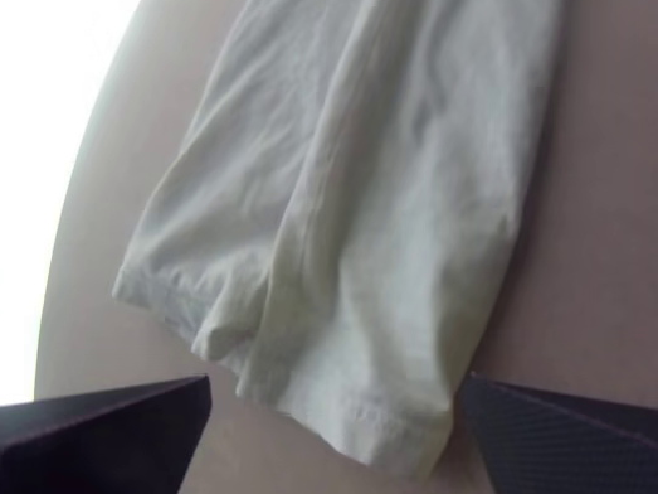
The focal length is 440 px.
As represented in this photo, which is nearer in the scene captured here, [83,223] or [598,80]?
[598,80]

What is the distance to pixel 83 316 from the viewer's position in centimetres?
32.9

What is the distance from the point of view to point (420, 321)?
15.8 centimetres

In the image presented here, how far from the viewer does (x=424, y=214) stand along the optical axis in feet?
0.58

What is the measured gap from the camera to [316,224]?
19.7 centimetres

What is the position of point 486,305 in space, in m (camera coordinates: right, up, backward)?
(0.061, -0.022, -0.159)

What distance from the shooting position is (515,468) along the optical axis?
78 millimetres

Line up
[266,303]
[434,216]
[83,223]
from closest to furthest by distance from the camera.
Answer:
[434,216] → [266,303] → [83,223]

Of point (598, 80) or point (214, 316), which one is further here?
point (214, 316)

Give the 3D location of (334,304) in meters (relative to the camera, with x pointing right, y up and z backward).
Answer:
(0.002, -0.026, -0.199)

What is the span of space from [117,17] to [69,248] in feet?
0.93

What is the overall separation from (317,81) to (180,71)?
0.14 meters

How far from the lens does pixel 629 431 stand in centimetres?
4.7

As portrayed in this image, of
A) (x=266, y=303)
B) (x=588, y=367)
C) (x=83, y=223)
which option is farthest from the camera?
(x=83, y=223)

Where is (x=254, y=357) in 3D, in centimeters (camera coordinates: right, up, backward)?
(-3.7, -5.5, -21.1)

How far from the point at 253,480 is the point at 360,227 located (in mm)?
146

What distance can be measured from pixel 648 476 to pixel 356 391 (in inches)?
4.91

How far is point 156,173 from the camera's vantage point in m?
0.30

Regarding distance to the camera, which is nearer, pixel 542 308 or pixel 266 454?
pixel 542 308

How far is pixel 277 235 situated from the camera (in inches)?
8.07

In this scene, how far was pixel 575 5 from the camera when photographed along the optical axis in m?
0.16

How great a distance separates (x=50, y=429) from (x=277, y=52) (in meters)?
0.25

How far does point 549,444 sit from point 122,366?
0.30m
